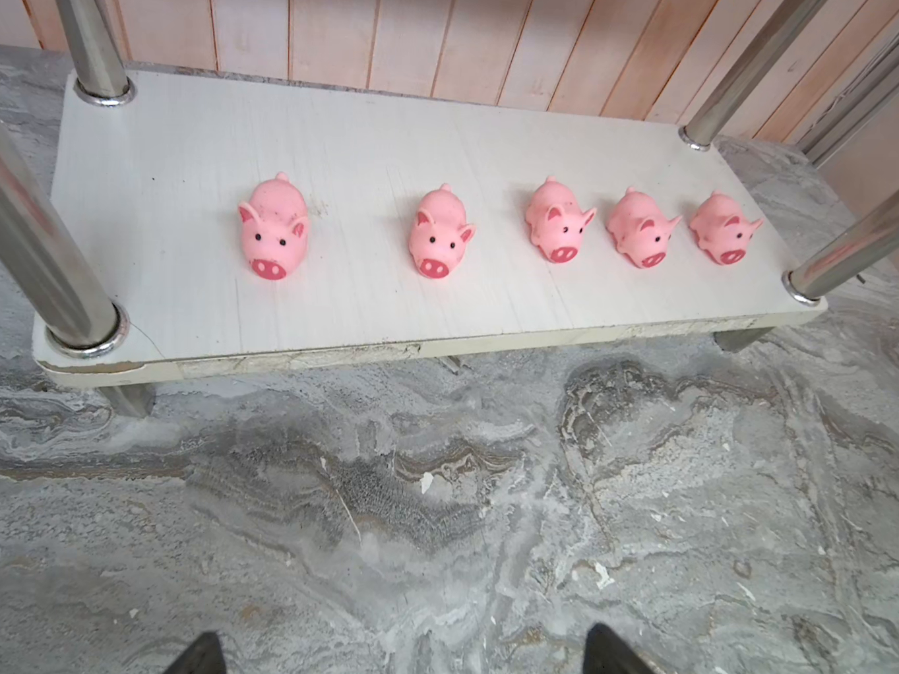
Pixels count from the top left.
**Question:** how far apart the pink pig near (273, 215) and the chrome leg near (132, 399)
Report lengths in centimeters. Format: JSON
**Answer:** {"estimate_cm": 11.4}

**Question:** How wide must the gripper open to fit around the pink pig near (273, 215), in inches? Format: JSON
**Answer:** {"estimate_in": 1.2}

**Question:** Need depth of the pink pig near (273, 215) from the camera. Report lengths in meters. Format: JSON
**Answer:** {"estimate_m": 0.209}

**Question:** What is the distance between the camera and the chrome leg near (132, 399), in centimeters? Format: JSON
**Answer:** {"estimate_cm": 22.8}

